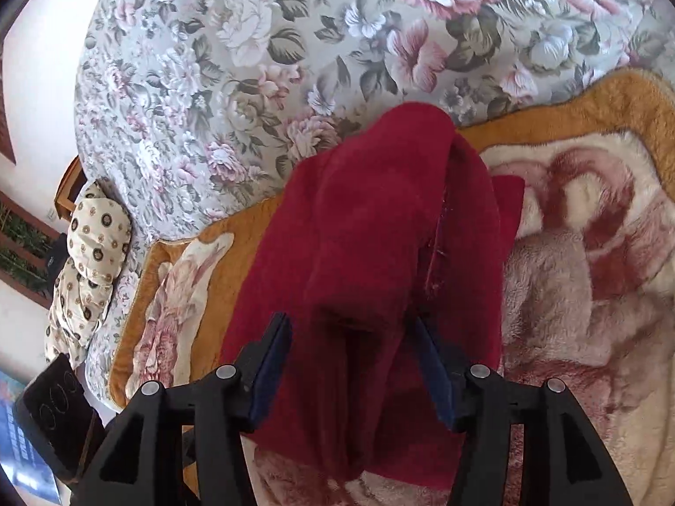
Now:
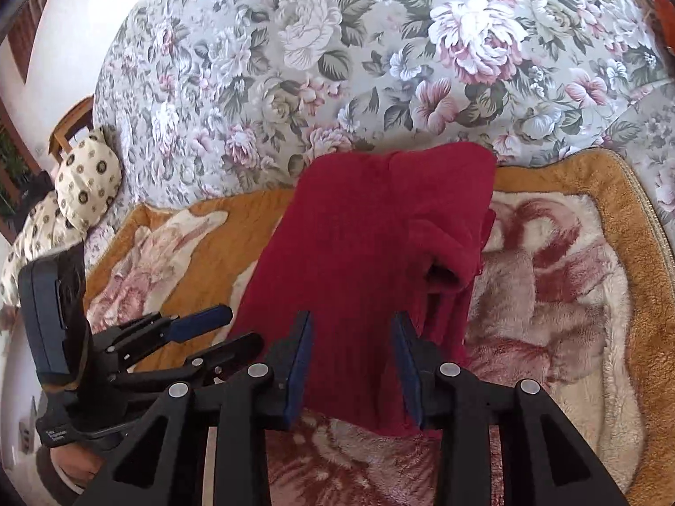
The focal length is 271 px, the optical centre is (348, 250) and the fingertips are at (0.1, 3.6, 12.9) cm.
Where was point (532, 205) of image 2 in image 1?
[570, 158]
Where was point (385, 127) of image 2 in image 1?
[366, 98]
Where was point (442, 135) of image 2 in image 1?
[436, 89]
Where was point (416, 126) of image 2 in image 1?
[402, 86]
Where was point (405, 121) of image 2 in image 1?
[386, 84]
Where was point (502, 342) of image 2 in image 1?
[552, 367]
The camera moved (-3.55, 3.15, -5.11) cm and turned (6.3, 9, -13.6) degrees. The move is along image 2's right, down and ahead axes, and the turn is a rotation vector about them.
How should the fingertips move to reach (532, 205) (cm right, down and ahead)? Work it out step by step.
In image 1: (570, 158)
Lens distortion: noticeable, but triangulation still works here
Corrected for the turn = (570, 158) rotated by (-6.3, -9, 13.6) degrees = (513, 241)
Shift in y = 241 - 205 = 36 px
Pixels from centre = 241 - 250 = -9 px
Depth = (focal length * move down - pixels from centre * move ahead) / shift = (271 * 3.15 - (-9) * (-5.11)) / 36 = (853.65 - 45.99) / 36 = 807.66 / 36 = 22.4 cm
Right of the camera ≈ 18.6 cm
Down from the camera ≈ -4.5 cm
From the fingertips = (right, down, depth) - fingertips = (18.6, -4.5, 22.4) - (0.1, 3.6, 12.9) = (18.5, -8.1, 9.5) cm
Between the fingers? no
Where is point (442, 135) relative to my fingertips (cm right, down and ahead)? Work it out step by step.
In image 1: (436, 89)
Lens distortion: too large to triangulate
Depth ≈ 29.1 cm
Right of the camera ≈ 11.3 cm
Down from the camera ≈ -13.8 cm
From the fingertips = (right, down, depth) - fingertips = (11.3, -13.8, 29.1) - (0.1, 3.6, 12.9) = (11.2, -17.4, 16.2) cm
Between the fingers? no
